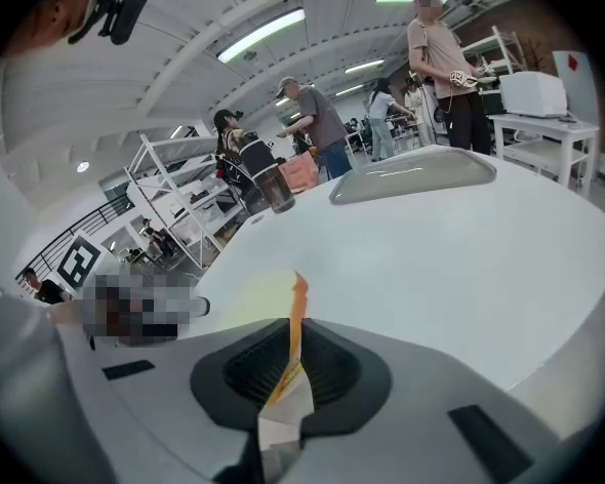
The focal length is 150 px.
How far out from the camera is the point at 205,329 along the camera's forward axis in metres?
0.205

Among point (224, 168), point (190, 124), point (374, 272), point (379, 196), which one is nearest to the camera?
point (374, 272)

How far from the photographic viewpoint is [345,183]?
42.9 cm

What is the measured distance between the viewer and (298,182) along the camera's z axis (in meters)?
2.322

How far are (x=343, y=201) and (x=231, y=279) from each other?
11.60 inches

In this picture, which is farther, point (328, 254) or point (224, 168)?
point (224, 168)

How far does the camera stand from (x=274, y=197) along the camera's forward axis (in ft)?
1.519

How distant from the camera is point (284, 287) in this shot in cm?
16.3

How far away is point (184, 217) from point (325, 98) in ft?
6.694

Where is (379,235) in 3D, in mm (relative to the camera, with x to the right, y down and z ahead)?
(110, -9, 209)

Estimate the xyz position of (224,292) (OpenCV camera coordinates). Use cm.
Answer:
(-15.1, 9.9, 27.1)

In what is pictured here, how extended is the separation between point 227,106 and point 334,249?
14.626ft

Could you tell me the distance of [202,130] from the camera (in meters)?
2.590

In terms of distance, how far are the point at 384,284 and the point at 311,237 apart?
164mm

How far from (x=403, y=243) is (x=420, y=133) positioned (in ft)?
13.147

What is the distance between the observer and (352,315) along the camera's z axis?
13.9cm

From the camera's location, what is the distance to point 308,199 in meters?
0.478

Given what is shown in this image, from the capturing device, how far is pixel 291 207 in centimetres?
48.8

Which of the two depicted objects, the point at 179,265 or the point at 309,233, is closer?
the point at 309,233

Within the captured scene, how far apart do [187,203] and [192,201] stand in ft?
0.896

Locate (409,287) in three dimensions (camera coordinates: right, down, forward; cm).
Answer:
(10.4, 4.4, 13.2)

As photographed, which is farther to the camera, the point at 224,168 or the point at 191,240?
the point at 191,240

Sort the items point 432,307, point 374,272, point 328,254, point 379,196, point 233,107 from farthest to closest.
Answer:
point 233,107
point 379,196
point 328,254
point 374,272
point 432,307
